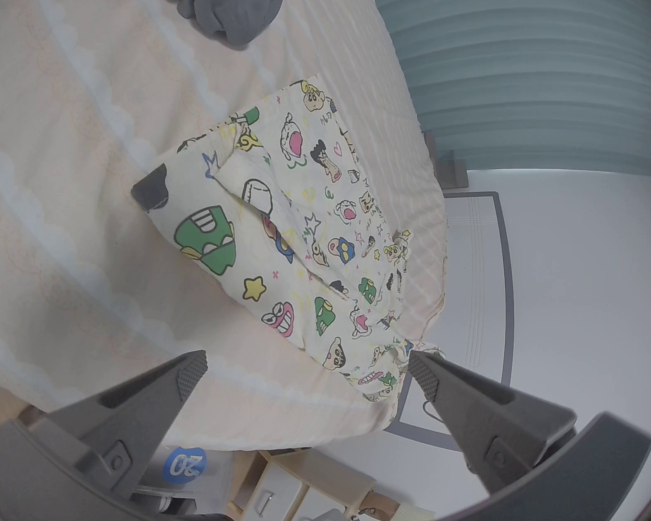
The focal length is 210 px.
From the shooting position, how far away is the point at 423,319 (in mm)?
721

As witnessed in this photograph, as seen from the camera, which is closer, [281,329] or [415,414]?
[281,329]

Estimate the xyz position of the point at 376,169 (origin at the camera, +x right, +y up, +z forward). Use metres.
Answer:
(0.112, 0.193, 0.433)

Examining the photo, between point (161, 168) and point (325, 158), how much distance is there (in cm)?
21.4

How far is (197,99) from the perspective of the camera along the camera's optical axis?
123 mm

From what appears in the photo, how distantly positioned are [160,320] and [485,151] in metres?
1.997

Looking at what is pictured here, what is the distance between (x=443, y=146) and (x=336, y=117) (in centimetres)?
162.7

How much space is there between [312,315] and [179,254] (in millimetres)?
161

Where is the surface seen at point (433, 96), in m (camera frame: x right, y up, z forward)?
(0.746, 1.073, 1.126)

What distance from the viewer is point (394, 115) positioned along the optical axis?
583 millimetres

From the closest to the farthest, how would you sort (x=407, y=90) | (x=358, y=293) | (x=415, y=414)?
(x=358, y=293)
(x=415, y=414)
(x=407, y=90)

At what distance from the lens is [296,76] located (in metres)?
0.208

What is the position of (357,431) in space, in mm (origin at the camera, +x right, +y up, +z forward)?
(88, -435, 462)

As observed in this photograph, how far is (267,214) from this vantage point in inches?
5.85

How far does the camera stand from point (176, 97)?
109mm

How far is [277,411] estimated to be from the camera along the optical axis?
220mm

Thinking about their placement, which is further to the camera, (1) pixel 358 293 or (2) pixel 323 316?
(1) pixel 358 293

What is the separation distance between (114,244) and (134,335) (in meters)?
0.058

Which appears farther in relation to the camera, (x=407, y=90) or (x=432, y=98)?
(x=432, y=98)

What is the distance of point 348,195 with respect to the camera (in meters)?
0.323

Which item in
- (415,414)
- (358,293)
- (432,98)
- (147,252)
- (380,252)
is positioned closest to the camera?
(147,252)

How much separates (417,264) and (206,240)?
0.672m

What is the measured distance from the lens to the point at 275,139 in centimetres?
19.0
